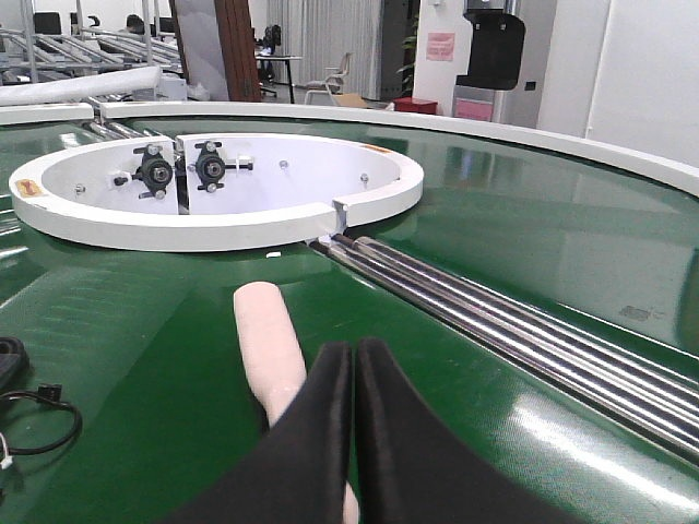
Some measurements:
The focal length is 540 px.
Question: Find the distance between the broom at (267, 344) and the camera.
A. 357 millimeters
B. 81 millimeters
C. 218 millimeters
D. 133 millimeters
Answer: A

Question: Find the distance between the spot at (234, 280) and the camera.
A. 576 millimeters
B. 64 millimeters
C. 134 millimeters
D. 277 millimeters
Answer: A

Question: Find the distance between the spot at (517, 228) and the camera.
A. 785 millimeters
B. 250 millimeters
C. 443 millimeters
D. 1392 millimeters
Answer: A

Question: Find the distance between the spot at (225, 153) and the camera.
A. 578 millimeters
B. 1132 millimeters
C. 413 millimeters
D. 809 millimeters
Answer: B

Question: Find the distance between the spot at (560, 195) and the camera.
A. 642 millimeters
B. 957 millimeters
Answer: B

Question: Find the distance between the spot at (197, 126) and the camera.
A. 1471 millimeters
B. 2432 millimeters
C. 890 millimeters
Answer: A

